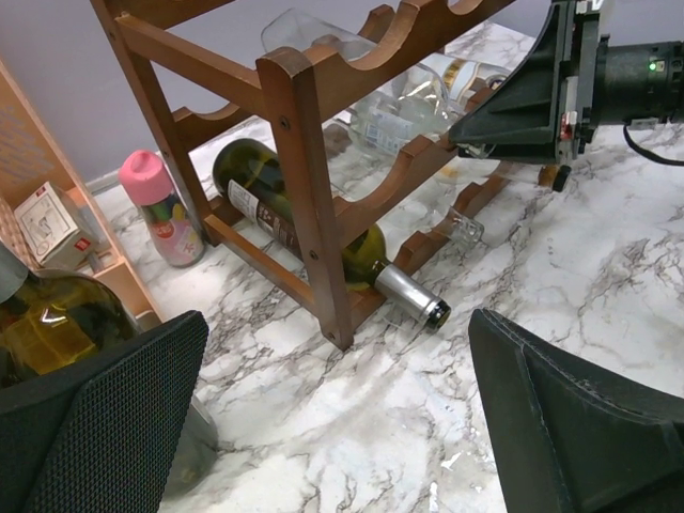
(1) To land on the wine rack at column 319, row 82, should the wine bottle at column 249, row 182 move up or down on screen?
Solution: Up.
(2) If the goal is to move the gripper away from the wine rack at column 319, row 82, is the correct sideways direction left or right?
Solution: Right.
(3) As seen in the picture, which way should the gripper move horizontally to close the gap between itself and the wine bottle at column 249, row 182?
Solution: Left.
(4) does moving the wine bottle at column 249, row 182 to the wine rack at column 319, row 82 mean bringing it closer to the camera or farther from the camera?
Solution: Closer.
